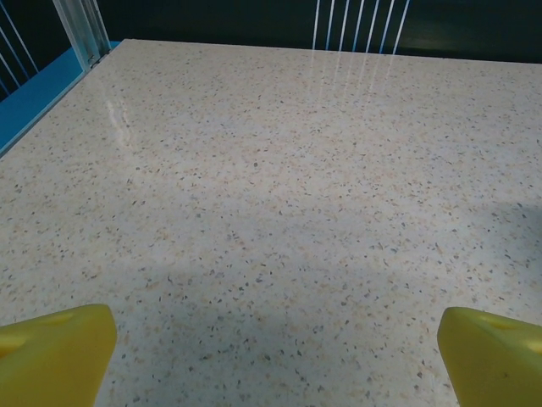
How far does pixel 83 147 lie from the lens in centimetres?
29.6

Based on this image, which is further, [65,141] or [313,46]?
[313,46]

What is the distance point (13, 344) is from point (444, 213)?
0.259 meters

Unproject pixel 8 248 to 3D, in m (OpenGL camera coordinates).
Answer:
(-0.179, -0.030, -0.221)

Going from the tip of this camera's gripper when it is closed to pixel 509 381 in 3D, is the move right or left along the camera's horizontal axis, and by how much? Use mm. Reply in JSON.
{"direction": "right", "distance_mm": 47}

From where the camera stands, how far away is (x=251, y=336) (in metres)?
0.184

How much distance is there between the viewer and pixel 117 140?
0.997 ft

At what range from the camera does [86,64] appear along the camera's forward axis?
44.4cm

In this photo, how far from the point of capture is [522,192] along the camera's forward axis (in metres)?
0.265

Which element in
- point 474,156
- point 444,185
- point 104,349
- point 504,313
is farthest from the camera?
point 474,156

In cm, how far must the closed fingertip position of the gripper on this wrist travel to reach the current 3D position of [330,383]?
10.0

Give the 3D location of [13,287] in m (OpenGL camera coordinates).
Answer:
(-0.159, -0.052, -0.202)

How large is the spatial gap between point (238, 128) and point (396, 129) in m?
0.155

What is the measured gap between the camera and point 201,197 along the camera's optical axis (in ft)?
0.839

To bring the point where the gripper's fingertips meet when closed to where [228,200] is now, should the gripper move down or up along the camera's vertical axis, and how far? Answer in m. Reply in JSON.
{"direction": "up", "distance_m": 0.036}

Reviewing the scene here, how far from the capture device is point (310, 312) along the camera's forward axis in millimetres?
194

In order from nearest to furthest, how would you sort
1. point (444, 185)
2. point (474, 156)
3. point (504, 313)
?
point (504, 313) → point (444, 185) → point (474, 156)

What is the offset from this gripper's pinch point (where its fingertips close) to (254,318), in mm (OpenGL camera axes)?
(-11, -33, -98)

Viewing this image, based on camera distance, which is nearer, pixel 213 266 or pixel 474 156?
pixel 213 266

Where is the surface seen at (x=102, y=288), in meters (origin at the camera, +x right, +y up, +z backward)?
(-0.104, -0.053, -0.202)

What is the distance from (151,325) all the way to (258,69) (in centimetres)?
32.5

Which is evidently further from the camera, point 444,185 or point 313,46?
point 313,46

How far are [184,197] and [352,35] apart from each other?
1.114 feet

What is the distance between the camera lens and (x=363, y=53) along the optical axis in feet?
1.446

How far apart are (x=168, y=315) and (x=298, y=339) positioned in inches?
3.00

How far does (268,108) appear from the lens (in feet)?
1.128

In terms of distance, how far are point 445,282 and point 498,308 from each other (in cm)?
3.1
